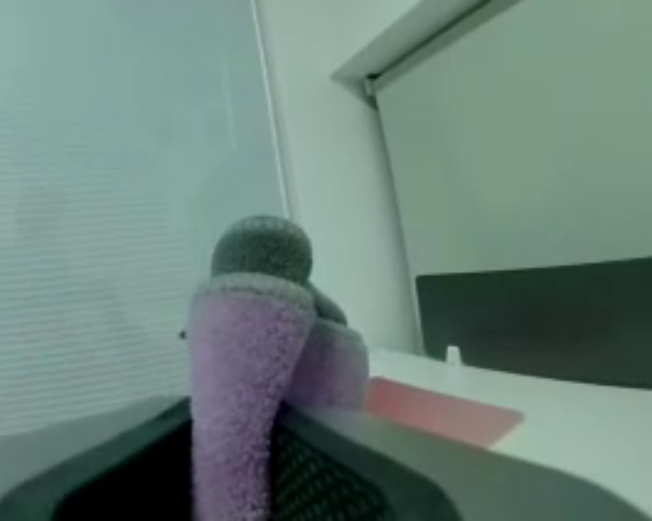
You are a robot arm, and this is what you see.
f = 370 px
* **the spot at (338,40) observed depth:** 128 centimeters
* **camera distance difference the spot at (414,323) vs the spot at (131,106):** 54 centimeters
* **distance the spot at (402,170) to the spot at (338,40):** 55 centimeters
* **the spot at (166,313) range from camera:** 100 centimeters
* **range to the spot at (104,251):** 90 centimeters
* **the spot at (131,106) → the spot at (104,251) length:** 45 centimeters
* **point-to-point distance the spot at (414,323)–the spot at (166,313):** 94 centimeters
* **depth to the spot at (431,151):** 122 centimeters
